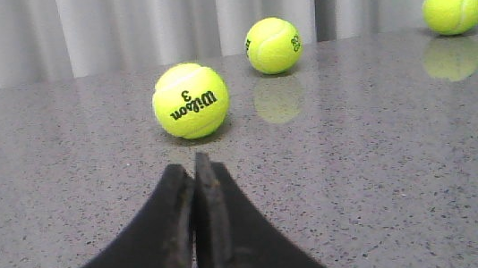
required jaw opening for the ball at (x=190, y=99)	66mm.
